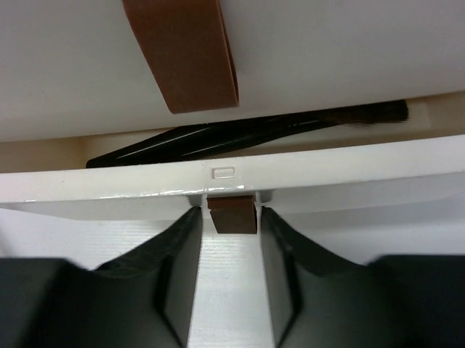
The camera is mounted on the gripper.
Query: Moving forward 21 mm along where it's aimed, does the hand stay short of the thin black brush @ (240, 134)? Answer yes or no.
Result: Yes
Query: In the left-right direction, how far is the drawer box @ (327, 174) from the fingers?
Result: Right: 3.6 cm
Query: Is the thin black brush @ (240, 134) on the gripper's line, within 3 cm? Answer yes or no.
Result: Yes
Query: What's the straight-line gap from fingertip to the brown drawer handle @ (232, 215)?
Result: ~1.9 cm
